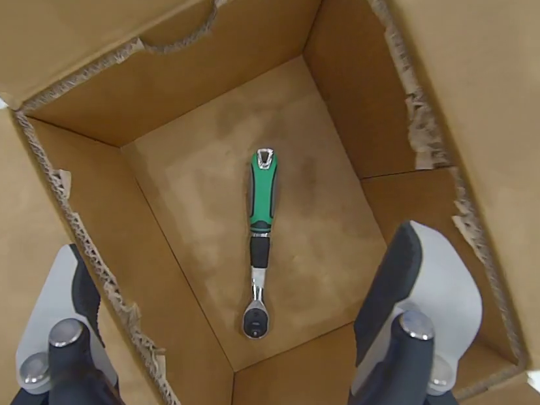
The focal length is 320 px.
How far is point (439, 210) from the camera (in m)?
0.23
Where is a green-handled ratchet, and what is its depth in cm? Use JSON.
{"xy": [259, 235], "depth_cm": 33.2}
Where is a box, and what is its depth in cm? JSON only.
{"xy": [218, 59], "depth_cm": 25.7}
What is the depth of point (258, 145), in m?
0.35
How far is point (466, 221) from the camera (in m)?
0.20
